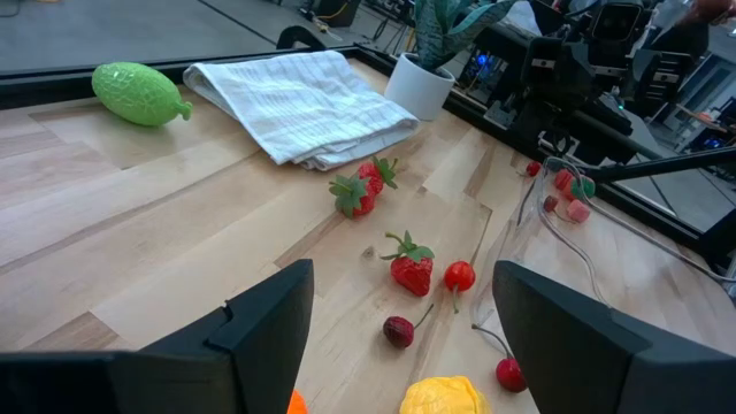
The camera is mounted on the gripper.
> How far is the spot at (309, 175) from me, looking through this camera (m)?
0.339 m.
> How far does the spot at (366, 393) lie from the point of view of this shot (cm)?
20.4 cm.
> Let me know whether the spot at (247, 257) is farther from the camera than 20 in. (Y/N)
N.
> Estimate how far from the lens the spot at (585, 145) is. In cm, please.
70.5 cm.
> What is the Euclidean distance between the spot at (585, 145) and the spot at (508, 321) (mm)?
732 mm.
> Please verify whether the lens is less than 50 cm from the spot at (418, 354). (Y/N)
Y.
